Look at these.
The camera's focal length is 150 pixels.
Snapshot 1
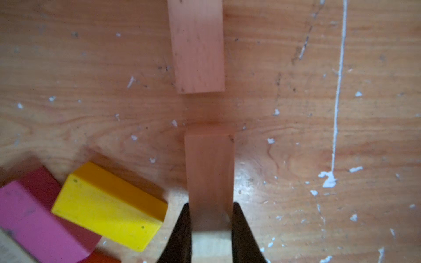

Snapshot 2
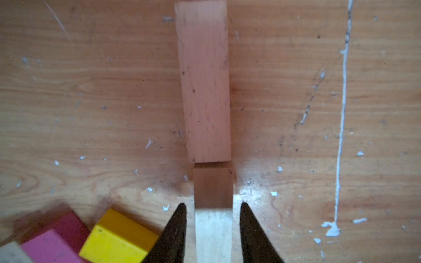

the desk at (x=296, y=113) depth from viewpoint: 9.2 cm.
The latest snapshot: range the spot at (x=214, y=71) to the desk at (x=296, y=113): 5.8 cm.
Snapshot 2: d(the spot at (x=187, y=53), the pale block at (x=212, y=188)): 6.9 cm.
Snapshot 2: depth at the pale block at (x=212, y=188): 8.2 cm.
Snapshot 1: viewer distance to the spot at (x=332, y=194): 11.3 cm.
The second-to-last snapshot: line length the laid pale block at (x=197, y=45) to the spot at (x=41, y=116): 9.9 cm.
